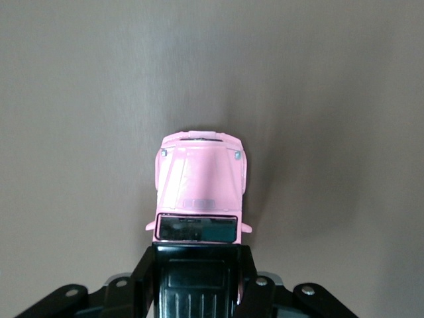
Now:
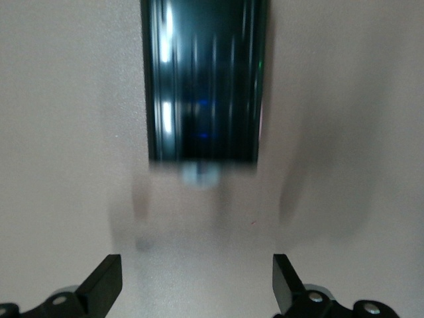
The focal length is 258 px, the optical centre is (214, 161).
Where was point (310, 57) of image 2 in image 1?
[289, 260]
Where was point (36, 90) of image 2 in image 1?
[69, 264]
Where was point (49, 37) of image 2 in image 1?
[85, 230]
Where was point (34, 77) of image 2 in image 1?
[68, 255]
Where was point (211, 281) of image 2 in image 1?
out of view
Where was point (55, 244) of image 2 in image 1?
out of view
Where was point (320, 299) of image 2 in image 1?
on the gripper
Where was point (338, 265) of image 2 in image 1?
out of view
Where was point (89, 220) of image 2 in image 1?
out of view
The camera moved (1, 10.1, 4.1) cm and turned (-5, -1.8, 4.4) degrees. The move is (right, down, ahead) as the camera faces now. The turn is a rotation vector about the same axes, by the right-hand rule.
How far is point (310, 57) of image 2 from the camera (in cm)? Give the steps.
Same point in image 1: (289, 260)
Lens distortion: small
Without the rotation = (289, 260) rotated by (5, 1.8, -4.4) degrees = (302, 230)
Shift in y = 230 − 57 = 173 px
Pixels from centre = 230 − 161 = 69 px
Depth = (focal length × move down − pixels from centre × move ahead) / shift = (258 × 10.1 − 69 × 4.1) / 173 = (2605.8 − 282.9) / 173 = 2322.9 / 173 = 13.4 cm
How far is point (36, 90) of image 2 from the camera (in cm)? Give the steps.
Same point in image 1: (69, 264)
Lens distortion: small
Without the rotation = (69, 264) rotated by (5, 1.8, -4.4) degrees = (91, 247)
Shift in y = 247 − 90 = 157 px
Pixels from centre = 247 − 161 = 86 px
Depth = (focal length × move down − pixels from centre × move ahead) / shift = (258 × 10.1 − 86 × 4.1) / 157 = (2605.8 − 352.6) / 157 = 2253.2 / 157 = 14.4 cm
